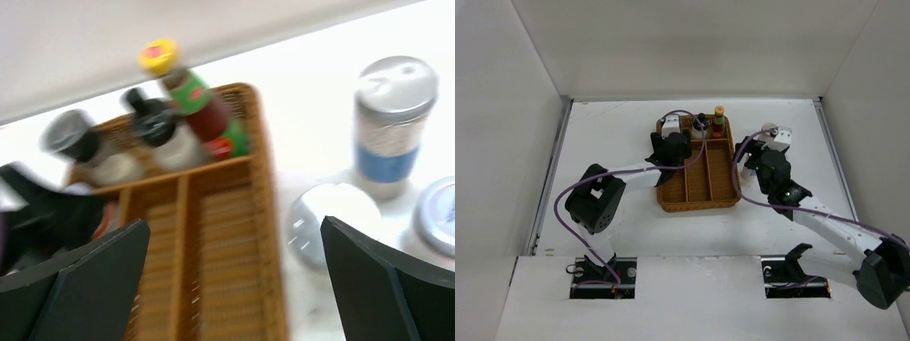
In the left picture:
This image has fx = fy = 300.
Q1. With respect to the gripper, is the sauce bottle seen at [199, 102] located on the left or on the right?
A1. Left.

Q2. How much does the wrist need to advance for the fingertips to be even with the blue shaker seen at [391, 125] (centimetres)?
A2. 9.9 cm.

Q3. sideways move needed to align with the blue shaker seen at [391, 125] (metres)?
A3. Right 0.116 m.

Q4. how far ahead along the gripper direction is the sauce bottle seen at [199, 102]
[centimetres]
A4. 17.2 cm.

